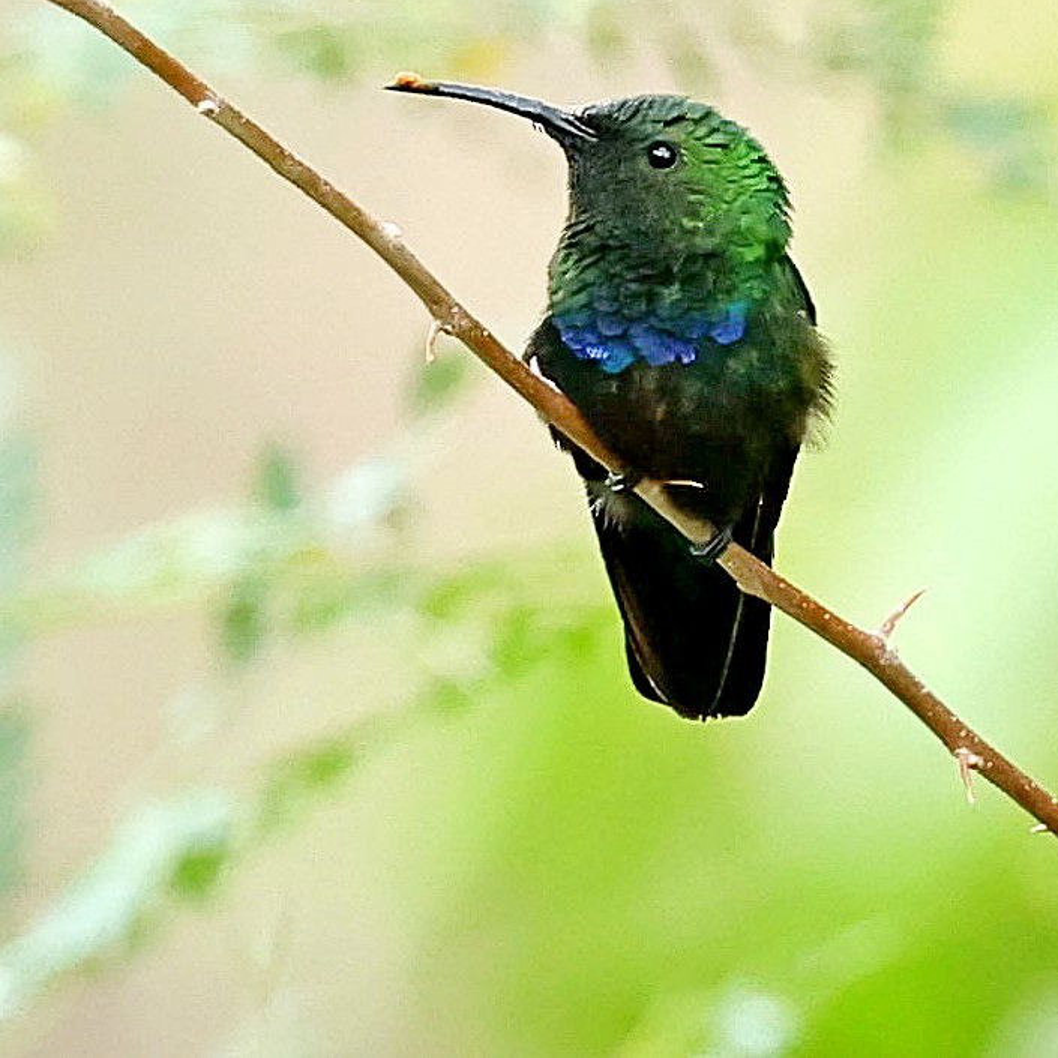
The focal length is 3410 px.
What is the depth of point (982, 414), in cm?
57.2
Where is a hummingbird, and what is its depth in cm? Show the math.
Pixel: (679, 368)
Edge pixels: (643, 98), (724, 715)
Span in pixels = √((724 − 643)² + (715 − 98)²) = 622 px
Physical span ≈ 8.0 cm
Depth = focal length × physical span / span in pixels = 3410 × 8.0 / 622 = 43.9 cm
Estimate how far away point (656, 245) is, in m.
0.440
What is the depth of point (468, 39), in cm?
51.6
